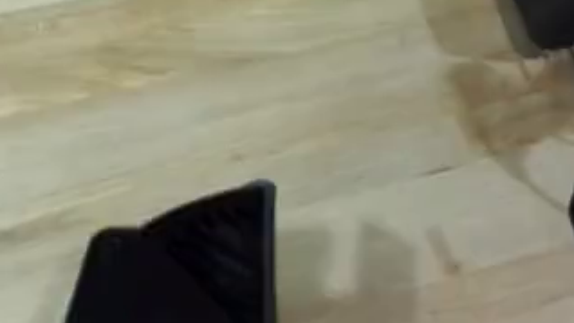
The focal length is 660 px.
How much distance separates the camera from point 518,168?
0.59 meters

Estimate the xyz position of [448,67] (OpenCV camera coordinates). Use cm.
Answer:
(14.8, -8.6, 60.7)

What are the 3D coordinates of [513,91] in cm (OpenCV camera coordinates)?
(20.8, -6.5, 60.9)

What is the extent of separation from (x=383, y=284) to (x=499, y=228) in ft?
0.38

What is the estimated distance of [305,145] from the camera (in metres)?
0.57

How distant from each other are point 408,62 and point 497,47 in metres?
0.09

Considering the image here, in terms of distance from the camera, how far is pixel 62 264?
0.53 meters

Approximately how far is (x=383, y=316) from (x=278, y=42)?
0.26 metres

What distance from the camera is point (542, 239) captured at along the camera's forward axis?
579 mm

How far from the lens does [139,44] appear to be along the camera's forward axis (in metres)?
0.58

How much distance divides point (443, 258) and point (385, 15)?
0.23 meters

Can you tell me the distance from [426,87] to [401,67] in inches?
1.15

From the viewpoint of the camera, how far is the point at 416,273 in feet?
1.83

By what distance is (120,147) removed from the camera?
0.55 metres

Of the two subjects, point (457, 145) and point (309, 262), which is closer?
point (309, 262)

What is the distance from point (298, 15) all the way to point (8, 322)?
0.36 m

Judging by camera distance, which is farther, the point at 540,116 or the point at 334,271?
the point at 540,116

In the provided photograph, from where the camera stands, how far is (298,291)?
21.35 inches

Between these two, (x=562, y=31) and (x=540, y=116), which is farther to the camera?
(x=540, y=116)

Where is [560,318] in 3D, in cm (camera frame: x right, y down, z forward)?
(23.3, 13.4, 56.5)

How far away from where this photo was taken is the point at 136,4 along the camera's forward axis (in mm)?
587
